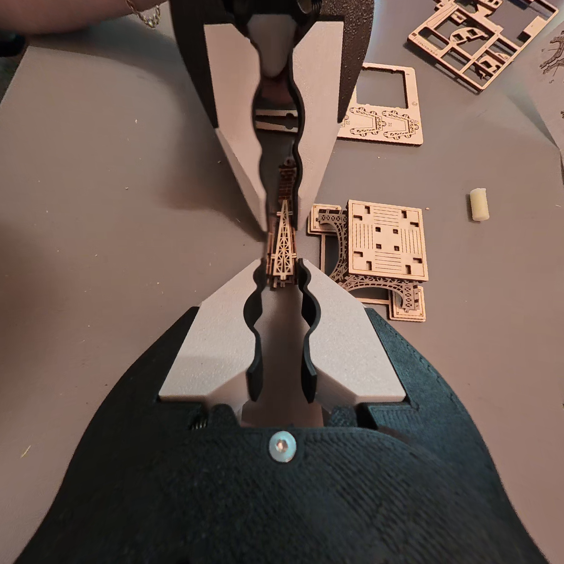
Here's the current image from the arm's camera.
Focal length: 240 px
What's the depth to the spot at (124,191)?
A) 26.1 centimeters
B) 17.8 centimeters
C) 38.1 centimeters
Answer: B
So how far is the spot at (124,191) from the spot at (273,406)?
A) 59.5 centimeters
B) 40.4 centimeters
C) 18.7 centimeters
D) 27.5 centimeters
Answer: C
How far does the camera sit from the spot at (273,406)?
A) 32.6 centimeters
B) 21.9 centimeters
C) 14.7 centimeters
Answer: C
What is the true 3D distance from the spot at (190,186) to the spot at (432,188)?
A) 5.4 centimeters
B) 2.9 centimeters
C) 10.3 centimeters
D) 19.5 centimeters
Answer: D
the depth at the spot at (230,213)?
A) 9.7 centimeters
B) 32.9 centimeters
C) 17.9 centimeters
D) 60.5 centimeters
Answer: C
What is the depth value of the spot at (190,186)?
A) 6.8 centimeters
B) 18.3 centimeters
C) 11.1 centimeters
Answer: B
If you measured straight from the spot at (407,272) to the spot at (230,213) with a ruler, what would you get?
A) 12.8 centimeters
B) 6.8 centimeters
C) 3.6 centimeters
D) 1.9 centimeters
Answer: A
